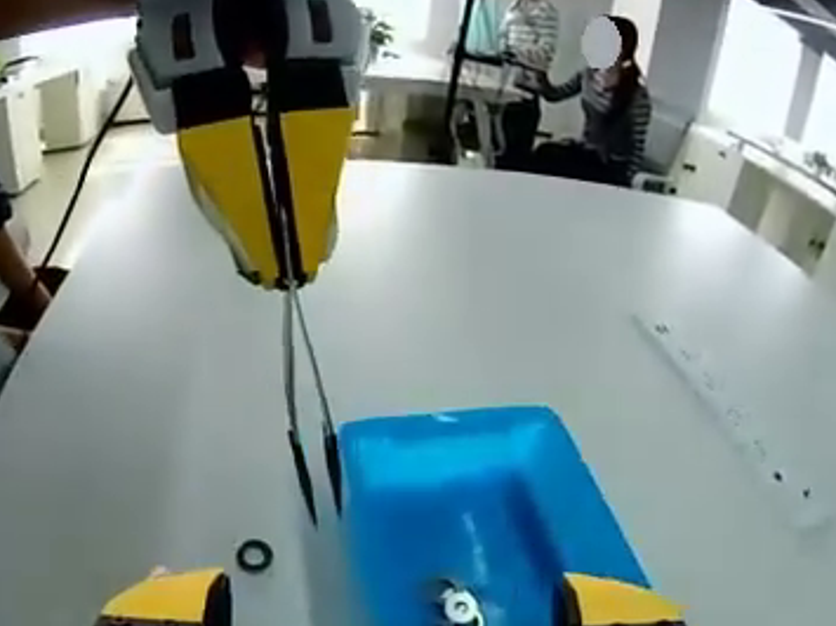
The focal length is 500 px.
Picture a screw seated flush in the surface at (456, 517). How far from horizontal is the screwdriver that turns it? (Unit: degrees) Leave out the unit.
89
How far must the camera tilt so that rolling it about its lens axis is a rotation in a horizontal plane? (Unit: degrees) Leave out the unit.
57
